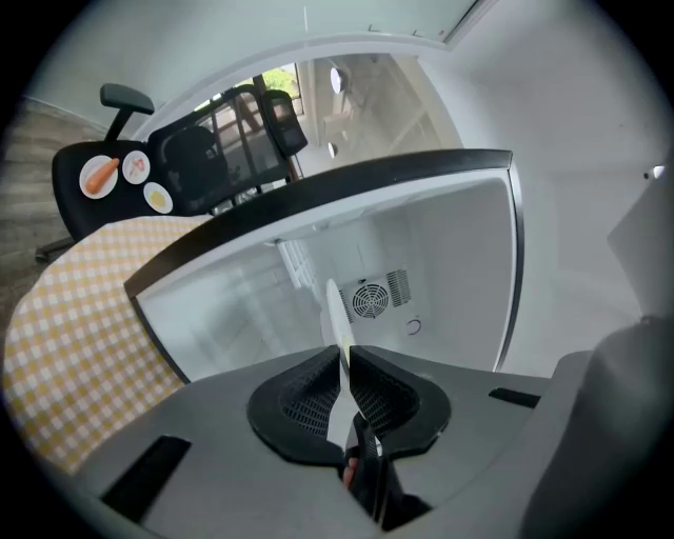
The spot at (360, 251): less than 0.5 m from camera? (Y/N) Y
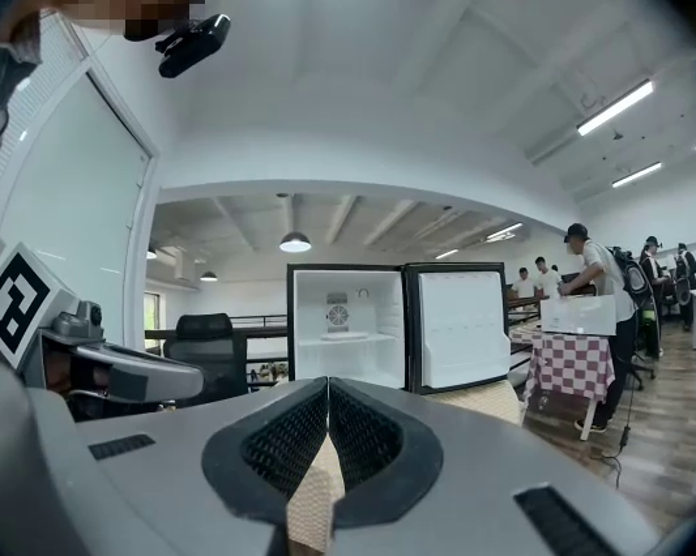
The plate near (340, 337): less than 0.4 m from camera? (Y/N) N
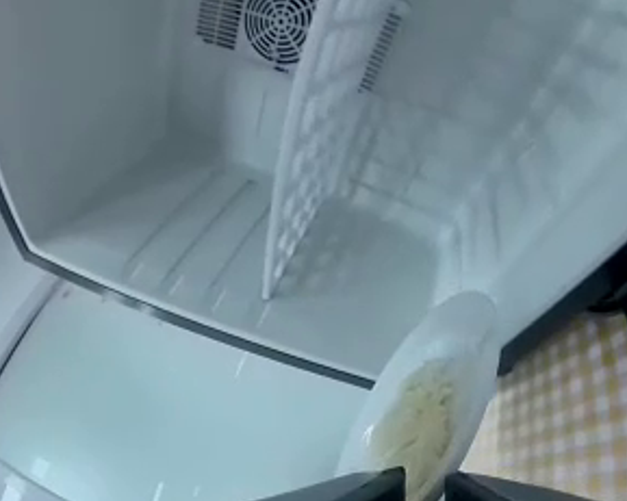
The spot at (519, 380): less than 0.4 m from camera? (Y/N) Y
